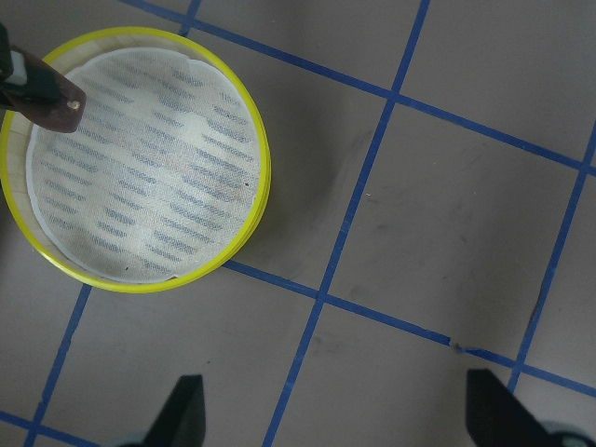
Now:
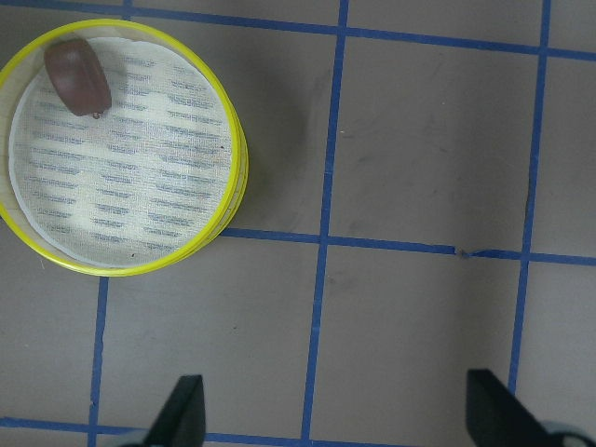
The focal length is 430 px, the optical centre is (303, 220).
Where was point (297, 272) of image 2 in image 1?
[286, 322]
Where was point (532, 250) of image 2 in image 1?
[526, 362]
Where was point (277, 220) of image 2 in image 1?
[281, 265]
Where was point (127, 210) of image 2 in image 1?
[133, 222]
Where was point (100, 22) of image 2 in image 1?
[160, 33]
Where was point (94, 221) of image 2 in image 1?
[98, 224]
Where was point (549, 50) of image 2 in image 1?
[591, 169]
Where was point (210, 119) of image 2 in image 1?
[243, 154]
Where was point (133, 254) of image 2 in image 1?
[127, 268]
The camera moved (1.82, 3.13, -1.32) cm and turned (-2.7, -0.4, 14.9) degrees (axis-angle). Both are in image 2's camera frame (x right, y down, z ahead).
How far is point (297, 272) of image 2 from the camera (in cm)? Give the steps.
In image 1: (286, 322)
Lens distortion: small
Corrected for the turn = (286, 322) rotated by (2.7, 0.4, -14.9) degrees = (313, 302)
Shift in y = 302 - 272 = 30 px
Pixels from centre = 302 - 220 = 82 px
Depth = (focal length · move down - pixels from centre · move ahead) / shift = (430 · 3.13 - 82 · (-1.32)) / 30 = (1345.9 - (-108.24)) / 30 = 1454.14 / 30 = 48.5 cm
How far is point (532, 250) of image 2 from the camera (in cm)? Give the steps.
In image 1: (526, 362)
Lens distortion: small
Corrected for the turn = (526, 362) rotated by (2.7, 0.4, -14.9) degrees = (554, 279)
Shift in y = 279 - 250 = 29 px
Pixels from centre = 279 - 220 = 59 px
Depth = (focal length · move down - pixels from centre · move ahead) / shift = (430 · 3.13 - 59 · (-1.32)) / 29 = (1345.9 - (-77.88)) / 29 = 1423.78 / 29 = 49.1 cm
